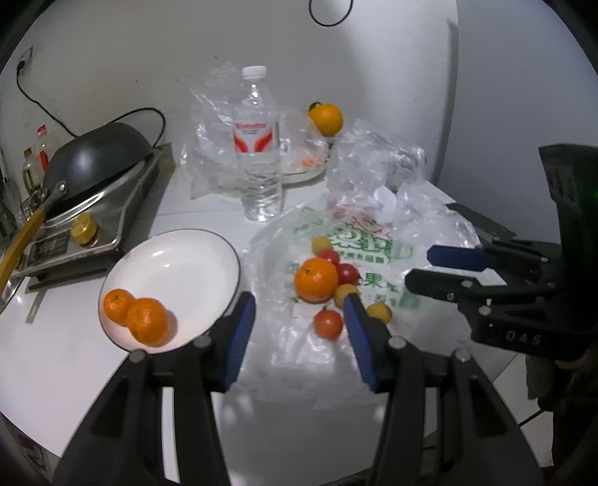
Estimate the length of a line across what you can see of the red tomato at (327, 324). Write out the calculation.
Physical size: about 2.6 cm
Endpoints: (323, 338), (332, 310)
Apparent size = sqrt((332 - 323)^2 + (338 - 310)^2) = 29 px
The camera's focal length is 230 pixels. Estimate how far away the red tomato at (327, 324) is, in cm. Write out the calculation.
Distance from the camera = focal length * physical size / apparent size = 230 * 2.6 / 29 = 20.6 cm
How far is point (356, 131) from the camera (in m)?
0.305
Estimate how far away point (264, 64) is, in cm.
47.3
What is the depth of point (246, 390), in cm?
15.6
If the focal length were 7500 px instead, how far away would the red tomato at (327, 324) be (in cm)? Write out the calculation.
Distance from the camera = focal length * physical size / apparent size = 7500 * 2.6 / 29 = 672.4 cm
